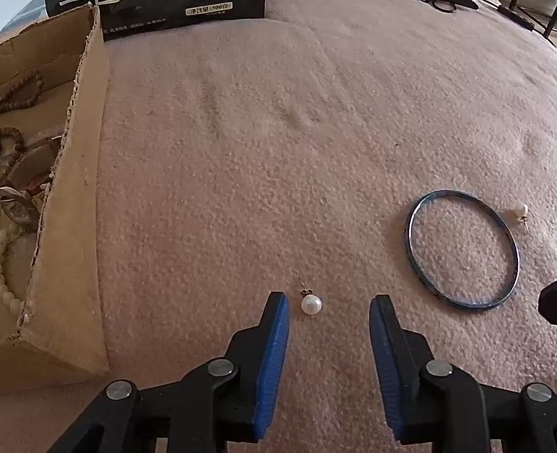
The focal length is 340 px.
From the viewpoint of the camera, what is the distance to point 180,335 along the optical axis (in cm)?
13.5

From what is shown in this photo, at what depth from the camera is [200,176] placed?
0.589 feet

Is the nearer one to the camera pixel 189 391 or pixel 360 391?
pixel 189 391

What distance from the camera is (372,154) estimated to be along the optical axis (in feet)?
0.62

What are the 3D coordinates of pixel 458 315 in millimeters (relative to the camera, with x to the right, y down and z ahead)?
(82, 42, 137)

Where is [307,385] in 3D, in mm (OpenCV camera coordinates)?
(10, 63, 124)

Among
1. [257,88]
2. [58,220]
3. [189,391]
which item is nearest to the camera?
[189,391]

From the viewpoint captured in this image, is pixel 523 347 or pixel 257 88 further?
pixel 257 88

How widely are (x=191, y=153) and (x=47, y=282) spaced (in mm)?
119

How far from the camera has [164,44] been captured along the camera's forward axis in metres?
0.27

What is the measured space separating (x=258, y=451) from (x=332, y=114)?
7.57 inches

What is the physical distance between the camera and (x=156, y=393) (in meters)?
0.07

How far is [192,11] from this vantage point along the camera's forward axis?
0.28 m

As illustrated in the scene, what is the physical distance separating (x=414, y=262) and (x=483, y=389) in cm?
8.9

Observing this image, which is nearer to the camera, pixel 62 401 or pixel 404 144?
pixel 62 401

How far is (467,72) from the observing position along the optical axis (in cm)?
24.9

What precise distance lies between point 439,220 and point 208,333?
12.7 cm

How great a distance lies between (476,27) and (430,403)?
44.4 centimetres

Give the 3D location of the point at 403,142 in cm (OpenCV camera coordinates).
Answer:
(7.6, -5.2, 19.4)

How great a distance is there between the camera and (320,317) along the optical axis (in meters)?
0.14

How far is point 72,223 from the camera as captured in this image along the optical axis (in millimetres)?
118

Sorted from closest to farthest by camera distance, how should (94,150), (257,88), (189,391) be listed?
(189,391), (94,150), (257,88)

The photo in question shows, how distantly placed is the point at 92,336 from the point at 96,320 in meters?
0.01
